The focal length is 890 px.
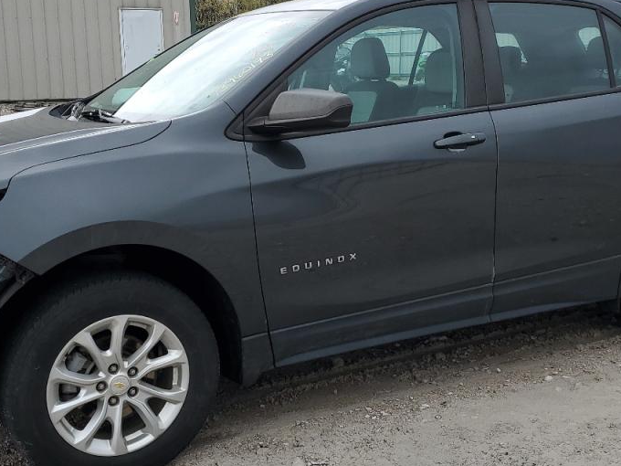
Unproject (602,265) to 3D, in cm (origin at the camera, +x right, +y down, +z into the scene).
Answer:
(144, 16, 438)

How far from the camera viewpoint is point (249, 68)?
368 centimetres

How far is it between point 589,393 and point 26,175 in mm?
2618

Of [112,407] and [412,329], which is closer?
[112,407]

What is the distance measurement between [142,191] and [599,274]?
7.76 feet

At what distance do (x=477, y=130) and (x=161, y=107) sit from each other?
137 centimetres

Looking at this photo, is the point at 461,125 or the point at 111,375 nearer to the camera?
the point at 111,375

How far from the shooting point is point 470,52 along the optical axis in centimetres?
404

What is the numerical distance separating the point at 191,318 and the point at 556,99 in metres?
2.06

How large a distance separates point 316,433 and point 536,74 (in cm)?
195

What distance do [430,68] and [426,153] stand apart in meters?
0.43

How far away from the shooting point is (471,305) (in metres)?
4.01

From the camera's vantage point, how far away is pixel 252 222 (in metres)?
3.42

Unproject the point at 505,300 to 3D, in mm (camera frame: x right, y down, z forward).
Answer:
(901, 311, 4108)

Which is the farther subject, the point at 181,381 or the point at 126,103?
the point at 126,103

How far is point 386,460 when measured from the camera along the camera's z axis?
3.45m

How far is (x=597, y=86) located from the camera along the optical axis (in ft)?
14.3

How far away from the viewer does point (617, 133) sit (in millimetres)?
4288

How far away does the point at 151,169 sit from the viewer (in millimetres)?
3287

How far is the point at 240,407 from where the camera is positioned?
13.2ft

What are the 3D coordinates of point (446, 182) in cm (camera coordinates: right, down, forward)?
(58, -22, 383)
